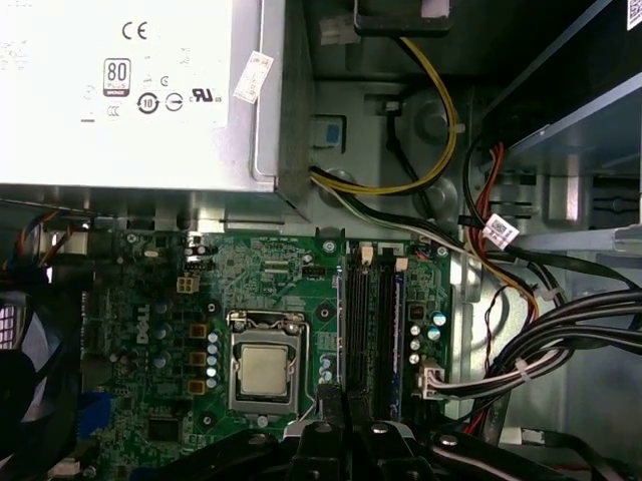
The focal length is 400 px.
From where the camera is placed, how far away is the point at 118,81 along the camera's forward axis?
0.122 meters

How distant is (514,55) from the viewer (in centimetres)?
21.1

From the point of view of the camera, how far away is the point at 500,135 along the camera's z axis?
0.210 meters

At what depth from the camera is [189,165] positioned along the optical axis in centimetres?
12.1

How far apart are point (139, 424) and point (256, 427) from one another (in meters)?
0.079

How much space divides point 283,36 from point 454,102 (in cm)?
17.7

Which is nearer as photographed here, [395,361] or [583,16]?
[583,16]

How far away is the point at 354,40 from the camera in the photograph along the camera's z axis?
19.6 cm

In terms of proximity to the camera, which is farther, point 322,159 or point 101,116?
point 322,159

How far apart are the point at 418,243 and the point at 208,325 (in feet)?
0.481

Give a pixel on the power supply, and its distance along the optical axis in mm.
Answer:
[131, 90], 122 mm

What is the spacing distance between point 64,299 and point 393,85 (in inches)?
9.30

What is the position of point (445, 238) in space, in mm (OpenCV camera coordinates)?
(78, -4, 246)

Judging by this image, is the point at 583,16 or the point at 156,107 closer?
the point at 156,107

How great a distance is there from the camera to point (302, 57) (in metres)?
0.176

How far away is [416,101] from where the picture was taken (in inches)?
10.55

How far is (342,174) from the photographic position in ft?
0.885

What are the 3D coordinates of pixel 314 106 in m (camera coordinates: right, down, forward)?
(-0.003, -0.094, 0.271)
